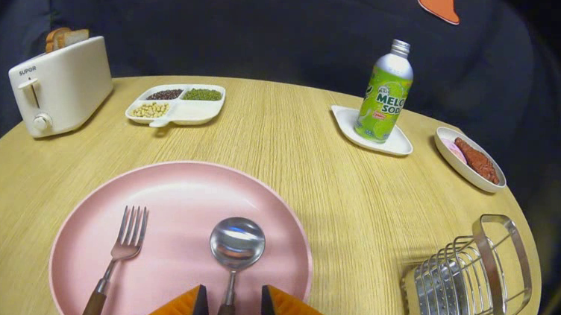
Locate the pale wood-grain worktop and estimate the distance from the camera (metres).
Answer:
[319,136], 0.368 metres

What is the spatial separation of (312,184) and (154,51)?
625 mm

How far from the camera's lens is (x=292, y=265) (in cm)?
16.6

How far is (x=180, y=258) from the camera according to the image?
0.160 meters

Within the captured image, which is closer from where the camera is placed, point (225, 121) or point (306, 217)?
point (306, 217)

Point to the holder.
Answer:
(467, 283)

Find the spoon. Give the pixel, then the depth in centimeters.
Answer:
[233,263], 16.1 centimeters

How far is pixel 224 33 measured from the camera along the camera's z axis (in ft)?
1.798

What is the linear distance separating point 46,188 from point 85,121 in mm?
167

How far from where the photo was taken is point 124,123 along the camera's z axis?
32.6cm

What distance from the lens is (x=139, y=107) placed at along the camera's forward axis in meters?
0.344

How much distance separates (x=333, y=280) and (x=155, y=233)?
6.13 inches

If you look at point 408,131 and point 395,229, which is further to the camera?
point 408,131

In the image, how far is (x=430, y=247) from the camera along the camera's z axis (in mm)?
219

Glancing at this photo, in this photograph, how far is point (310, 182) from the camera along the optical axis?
10.78 inches

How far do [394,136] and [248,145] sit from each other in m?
0.267

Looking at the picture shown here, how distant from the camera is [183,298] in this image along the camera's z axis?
105 mm

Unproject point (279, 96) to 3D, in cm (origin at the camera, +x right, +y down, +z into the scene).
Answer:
(0.2, -14.5, 49.1)

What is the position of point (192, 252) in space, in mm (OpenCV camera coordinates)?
(-67, 85, 167)

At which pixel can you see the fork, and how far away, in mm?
(118, 252), 144 mm
